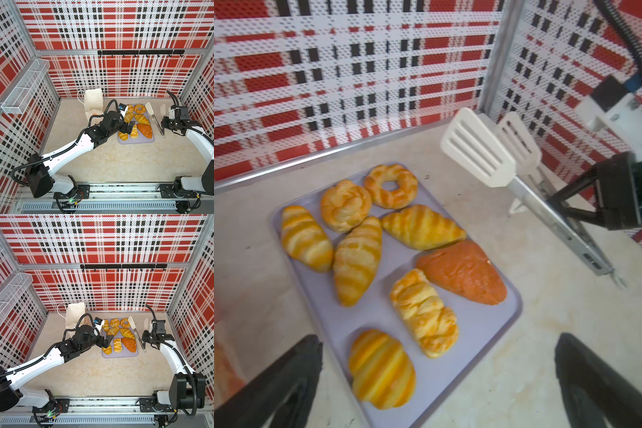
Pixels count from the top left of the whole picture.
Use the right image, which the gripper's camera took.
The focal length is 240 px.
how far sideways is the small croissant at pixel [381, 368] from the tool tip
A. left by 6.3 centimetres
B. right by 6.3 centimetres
A
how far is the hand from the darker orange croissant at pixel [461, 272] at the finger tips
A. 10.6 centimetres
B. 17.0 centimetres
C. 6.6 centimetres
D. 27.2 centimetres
D
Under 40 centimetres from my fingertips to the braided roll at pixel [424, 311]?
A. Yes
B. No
A
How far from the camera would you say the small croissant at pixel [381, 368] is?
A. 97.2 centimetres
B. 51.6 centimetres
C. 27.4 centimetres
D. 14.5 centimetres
C
